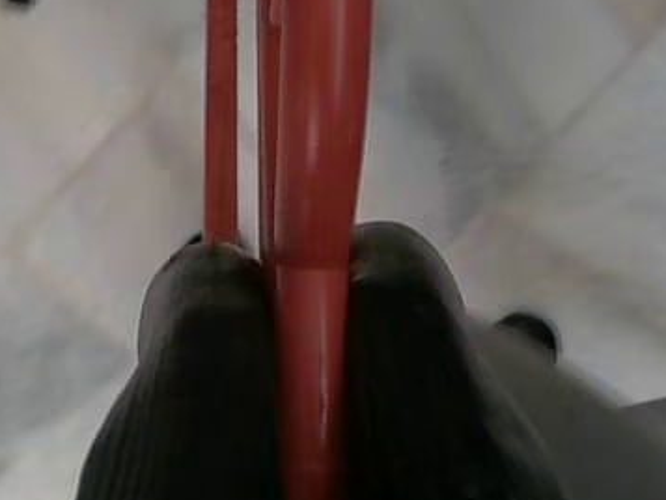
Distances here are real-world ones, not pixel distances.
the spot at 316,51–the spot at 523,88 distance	0.634 m
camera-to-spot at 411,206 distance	0.654 m
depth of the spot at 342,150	0.070 m
